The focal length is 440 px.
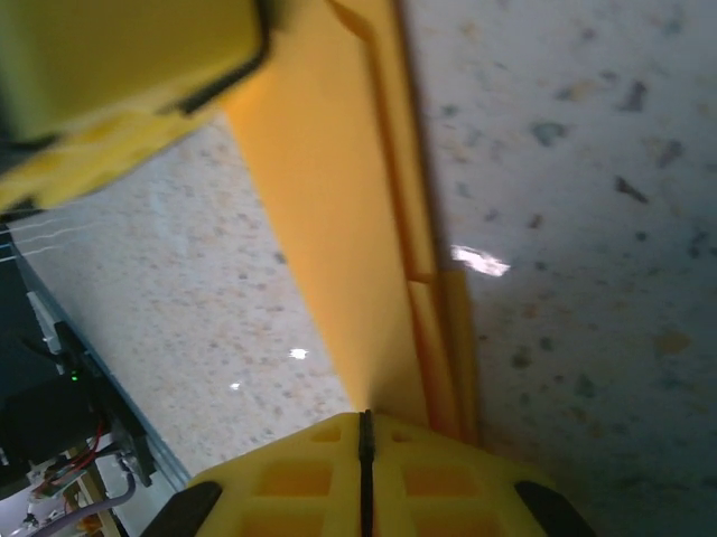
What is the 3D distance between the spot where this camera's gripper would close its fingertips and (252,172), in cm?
6.5

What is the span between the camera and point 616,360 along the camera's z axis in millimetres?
58

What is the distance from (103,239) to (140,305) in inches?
1.71

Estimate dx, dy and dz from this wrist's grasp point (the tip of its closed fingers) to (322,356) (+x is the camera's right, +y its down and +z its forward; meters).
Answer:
(-0.011, -0.013, 0.019)

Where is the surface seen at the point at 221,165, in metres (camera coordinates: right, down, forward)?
(-0.037, -0.029, 0.115)

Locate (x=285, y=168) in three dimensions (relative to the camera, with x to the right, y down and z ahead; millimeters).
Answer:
(-16, -22, 94)

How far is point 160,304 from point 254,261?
9.8 cm

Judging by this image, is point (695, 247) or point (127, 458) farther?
point (127, 458)

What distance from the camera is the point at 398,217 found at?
75 mm

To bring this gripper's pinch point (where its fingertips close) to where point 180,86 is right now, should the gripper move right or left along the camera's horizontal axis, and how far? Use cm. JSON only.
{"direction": "left", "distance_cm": 2.9}

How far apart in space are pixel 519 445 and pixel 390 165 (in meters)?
0.05

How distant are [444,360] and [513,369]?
0.01 meters

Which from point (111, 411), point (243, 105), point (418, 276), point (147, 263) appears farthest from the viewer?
point (111, 411)

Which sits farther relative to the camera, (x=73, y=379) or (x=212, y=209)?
(x=73, y=379)

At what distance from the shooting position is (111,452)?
0.41 metres

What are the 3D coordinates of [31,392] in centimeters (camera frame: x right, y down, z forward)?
(-27.4, 10.0, 36.2)

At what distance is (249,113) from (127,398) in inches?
12.44

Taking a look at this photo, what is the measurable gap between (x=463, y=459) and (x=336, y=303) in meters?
0.04

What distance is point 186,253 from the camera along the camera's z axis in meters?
0.15

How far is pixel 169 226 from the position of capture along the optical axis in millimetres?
156

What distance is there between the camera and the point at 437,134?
0.07 meters

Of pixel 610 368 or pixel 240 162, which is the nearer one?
pixel 610 368

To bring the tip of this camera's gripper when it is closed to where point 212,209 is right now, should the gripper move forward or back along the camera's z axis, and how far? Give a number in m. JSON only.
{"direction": "forward", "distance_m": 0.035}

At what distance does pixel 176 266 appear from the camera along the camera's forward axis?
16.4 cm

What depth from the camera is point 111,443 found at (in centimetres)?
39.5

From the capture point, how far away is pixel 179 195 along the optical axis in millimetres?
140

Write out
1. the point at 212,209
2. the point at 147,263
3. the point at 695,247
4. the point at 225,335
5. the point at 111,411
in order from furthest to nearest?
the point at 111,411
the point at 147,263
the point at 225,335
the point at 212,209
the point at 695,247
